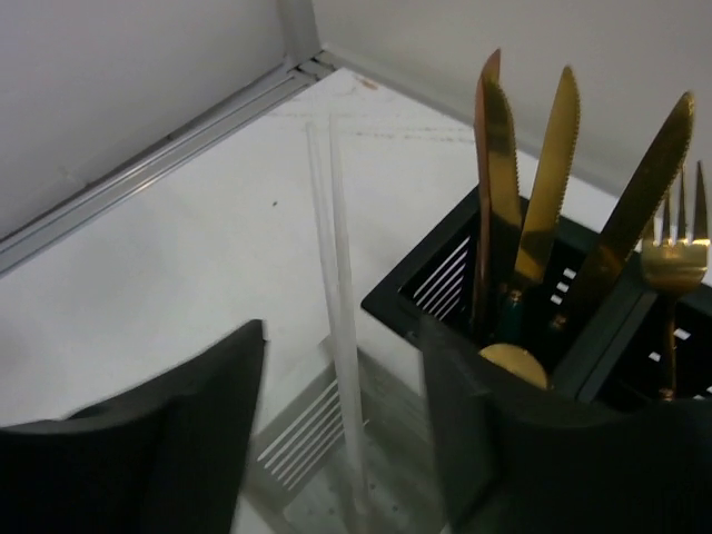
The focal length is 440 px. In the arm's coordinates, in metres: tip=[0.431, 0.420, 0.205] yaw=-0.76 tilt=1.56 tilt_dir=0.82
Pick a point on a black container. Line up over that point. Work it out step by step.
Black container: pixel (431, 283)
Spot straight below the gripper: (371, 463)
Error right in the picture: about 0.038 m
Error up in the picture: about 0.063 m
Picture right, in the arm's axes = (cos(yaw), sin(yaw)) = (cos(-0.76), sin(-0.76)) = (0.725, -0.689)
Picture up, in the arm's axes = (-sin(yaw), cos(yaw)) = (0.689, 0.725)
Move = error right * picture right + error up * picture up = 0.038 * (0.725, -0.689) + 0.063 * (0.689, 0.725) = (0.071, 0.019) m
Goal = tip + move = (0.431, 0.420) + (0.071, 0.019) = (0.502, 0.439) m
Length of the move = sqrt(0.071^2 + 0.019^2) = 0.073 m
Lined up before moving (within 0.02 m)? 0.073 >= 0.02, so no
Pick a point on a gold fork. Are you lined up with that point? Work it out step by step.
Gold fork: pixel (673, 264)
Spot straight below the gripper: (371, 463)
Error right in the picture: about 0.138 m
Error up in the picture: about 0.040 m
Picture right, in the arm's axes = (cos(yaw), sin(yaw)) = (cos(-0.76), sin(-0.76)) = (0.725, -0.689)
Picture up, in the arm's axes = (-sin(yaw), cos(yaw)) = (0.689, 0.725)
Move = error right * picture right + error up * picture up = 0.138 * (0.725, -0.689) + 0.040 * (0.689, 0.725) = (0.128, -0.066) m
Goal = tip + move = (0.431, 0.420) + (0.128, -0.066) = (0.559, 0.354) m
Length of the move = sqrt(0.128^2 + (-0.066)^2) = 0.144 m
Lined up (within 0.02 m)? 0.144 >= 0.02, so no
